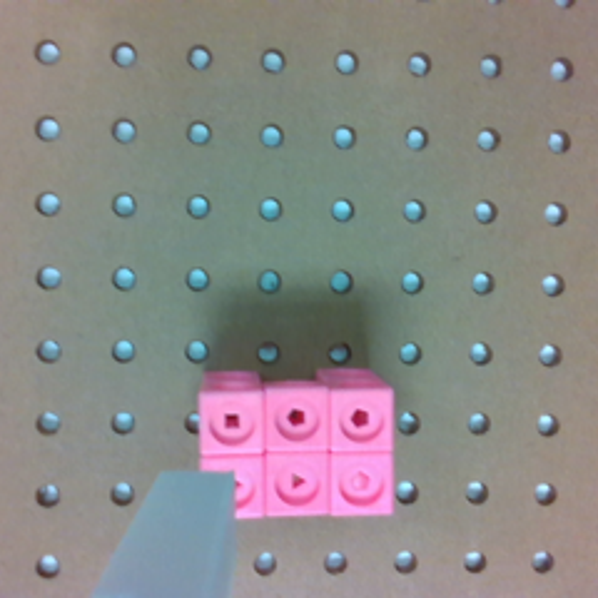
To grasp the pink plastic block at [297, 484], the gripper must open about 18 millimetres.
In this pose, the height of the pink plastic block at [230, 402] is 40 millimetres.
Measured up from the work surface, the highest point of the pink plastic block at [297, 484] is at 41 millimetres.
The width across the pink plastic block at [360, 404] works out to 19 millimetres.
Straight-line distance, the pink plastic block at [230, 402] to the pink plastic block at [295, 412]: 22 millimetres.
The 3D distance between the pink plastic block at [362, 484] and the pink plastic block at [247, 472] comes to 36 millimetres.
